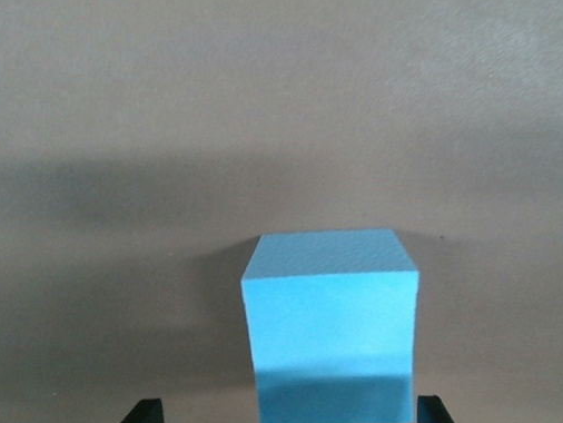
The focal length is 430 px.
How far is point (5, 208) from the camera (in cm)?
19.6
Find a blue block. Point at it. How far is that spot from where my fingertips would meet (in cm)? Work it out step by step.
Where the fingertips would meet: pixel (291, 405), depth ≈ 16.4 cm
Blue block: pixel (331, 296), depth ≈ 14.1 cm
Ahead = object depth - fingertip depth = 14.1 - 16.4 = -2.3 cm
Right of the fingertips ≈ 1.4 cm
Down from the fingertips ≈ -4.4 cm
Straight-line distance = √(ahead² + right² + down²) = √((-2.3)² + 1.4² + (-4.4)²) = 5.2 cm
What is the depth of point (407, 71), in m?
0.181
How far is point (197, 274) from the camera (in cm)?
20.6
